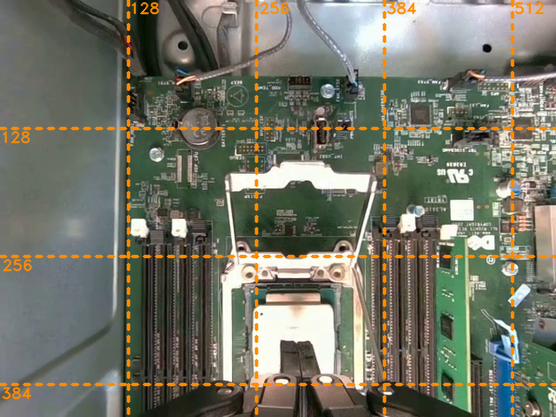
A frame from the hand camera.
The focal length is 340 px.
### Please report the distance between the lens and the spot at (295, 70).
Roughly 20.6 centimetres from the viewpoint.

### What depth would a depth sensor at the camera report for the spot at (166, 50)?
Approximately 20.7 centimetres.

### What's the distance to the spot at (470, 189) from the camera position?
The camera is 19.0 centimetres from the spot at (470, 189).

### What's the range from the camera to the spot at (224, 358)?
I'd say 18.4 centimetres.

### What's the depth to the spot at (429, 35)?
Estimated at 20.8 centimetres.

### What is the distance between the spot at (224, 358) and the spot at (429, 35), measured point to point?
Best guess: 22.4 centimetres.

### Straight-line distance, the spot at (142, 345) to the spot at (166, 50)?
Just about 17.2 centimetres.

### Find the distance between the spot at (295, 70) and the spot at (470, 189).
The distance is about 12.2 centimetres.

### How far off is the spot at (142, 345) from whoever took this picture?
Around 18.3 centimetres.

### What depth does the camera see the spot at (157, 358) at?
Close to 18.3 centimetres.

